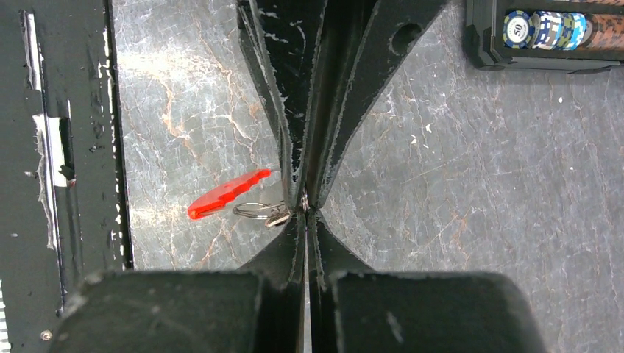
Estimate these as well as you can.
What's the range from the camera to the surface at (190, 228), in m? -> around 0.350m
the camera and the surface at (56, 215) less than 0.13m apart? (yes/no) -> no
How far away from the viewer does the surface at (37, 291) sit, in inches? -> around 12.7in
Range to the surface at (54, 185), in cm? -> around 31.8cm
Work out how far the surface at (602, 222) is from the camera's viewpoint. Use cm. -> around 46.6cm
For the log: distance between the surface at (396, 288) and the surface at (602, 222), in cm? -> around 60.8cm
